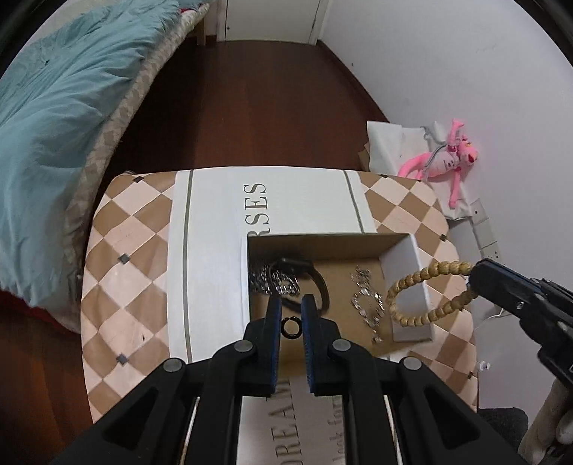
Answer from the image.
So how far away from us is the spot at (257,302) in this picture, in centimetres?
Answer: About 24.0 centimetres.
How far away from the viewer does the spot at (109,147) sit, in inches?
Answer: About 13.5 inches.
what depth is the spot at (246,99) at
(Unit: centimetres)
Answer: About 108.8 centimetres.
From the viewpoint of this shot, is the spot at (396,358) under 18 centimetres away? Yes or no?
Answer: No.
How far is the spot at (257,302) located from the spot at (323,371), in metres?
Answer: About 0.179 metres.
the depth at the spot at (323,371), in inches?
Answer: About 2.7 inches.
